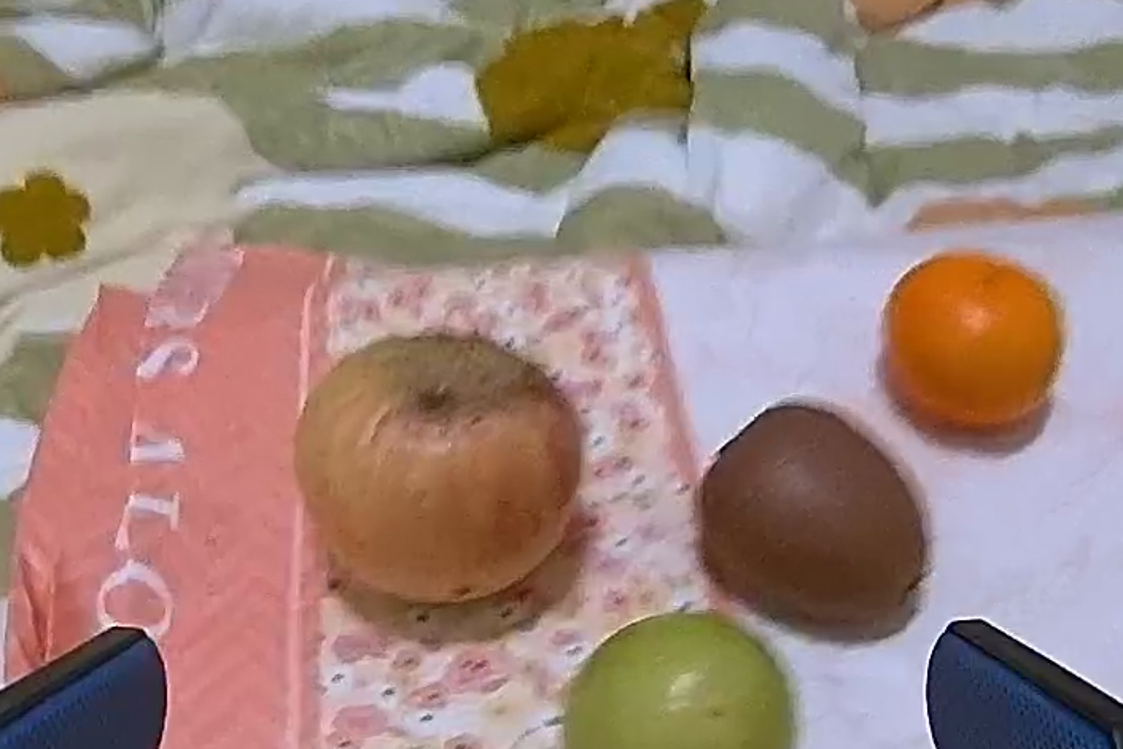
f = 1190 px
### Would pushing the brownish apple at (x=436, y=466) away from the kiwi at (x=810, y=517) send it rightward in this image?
no

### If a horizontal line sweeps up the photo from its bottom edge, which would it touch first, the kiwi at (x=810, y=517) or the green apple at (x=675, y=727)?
the green apple

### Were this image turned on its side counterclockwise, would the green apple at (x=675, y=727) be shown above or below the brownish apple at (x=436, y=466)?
above

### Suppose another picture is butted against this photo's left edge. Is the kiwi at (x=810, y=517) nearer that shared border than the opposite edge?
no

